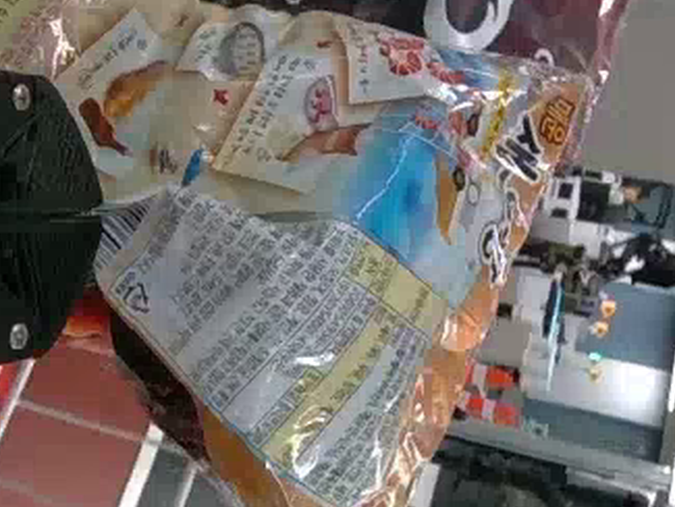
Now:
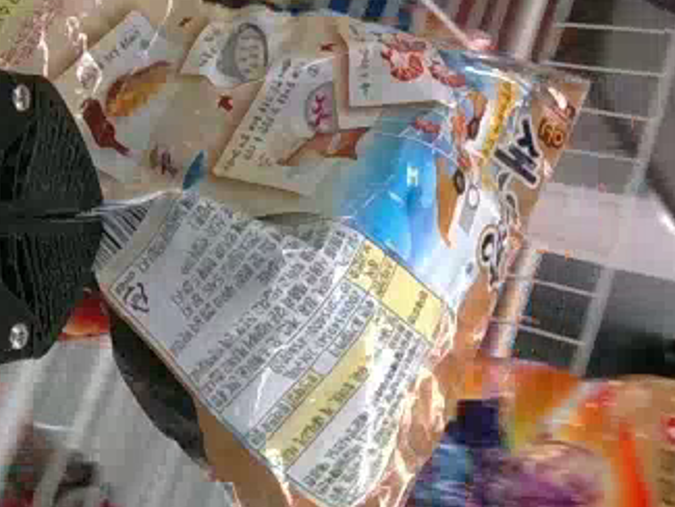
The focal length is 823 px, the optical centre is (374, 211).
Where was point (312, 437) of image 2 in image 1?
moved
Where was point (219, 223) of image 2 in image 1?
moved
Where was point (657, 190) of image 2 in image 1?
hidden
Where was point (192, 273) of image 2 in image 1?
moved
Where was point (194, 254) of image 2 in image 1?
moved
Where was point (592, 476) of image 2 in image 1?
out of view
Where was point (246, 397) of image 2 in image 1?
moved
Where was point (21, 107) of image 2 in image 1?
on the gripper
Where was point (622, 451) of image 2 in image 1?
out of view
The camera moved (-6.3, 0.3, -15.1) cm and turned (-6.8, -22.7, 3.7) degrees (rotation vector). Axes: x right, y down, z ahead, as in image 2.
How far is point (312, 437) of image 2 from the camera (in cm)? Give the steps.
Match in image 1: it moved, so can't triangulate
Depth ≈ 14.9 cm
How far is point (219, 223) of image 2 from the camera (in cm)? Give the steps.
Match in image 1: it moved, so can't triangulate
Depth ≈ 15.3 cm
